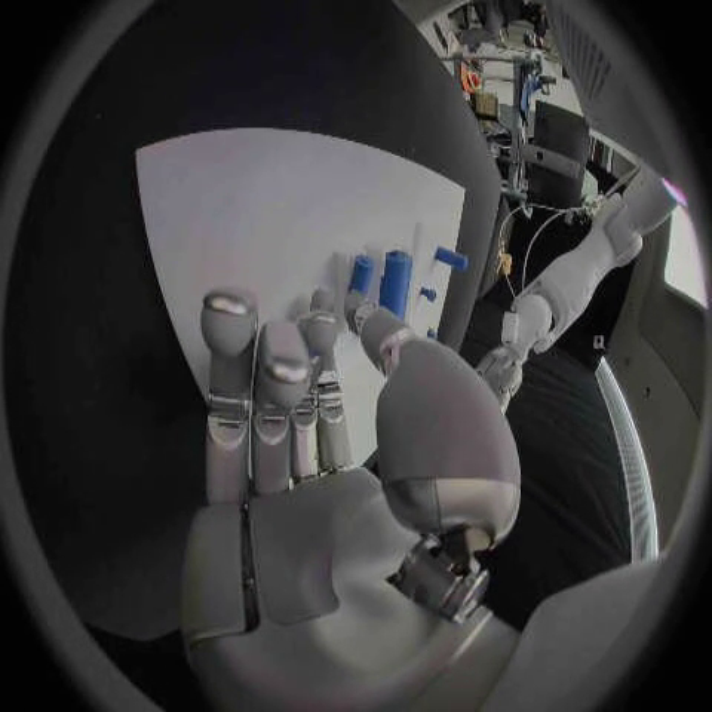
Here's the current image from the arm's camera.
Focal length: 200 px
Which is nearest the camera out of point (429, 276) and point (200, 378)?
point (200, 378)
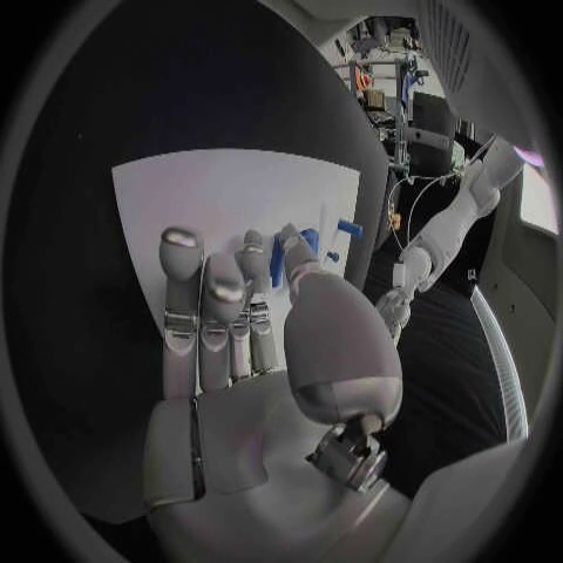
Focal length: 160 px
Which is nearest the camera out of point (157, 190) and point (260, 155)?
point (157, 190)
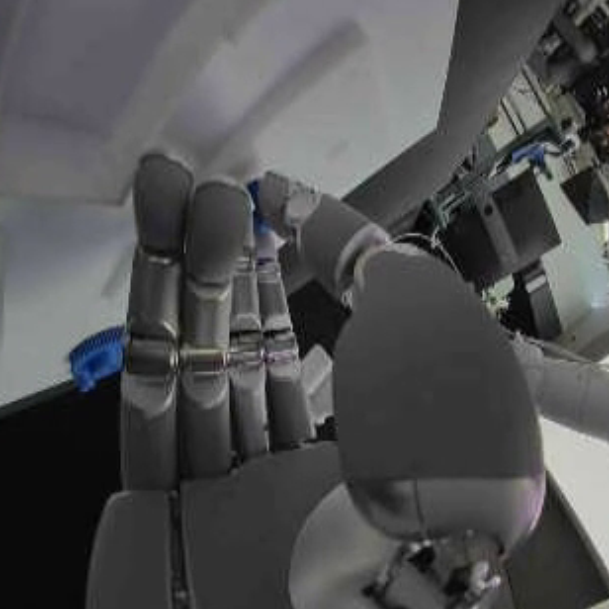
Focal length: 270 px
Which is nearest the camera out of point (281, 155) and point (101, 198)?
point (101, 198)
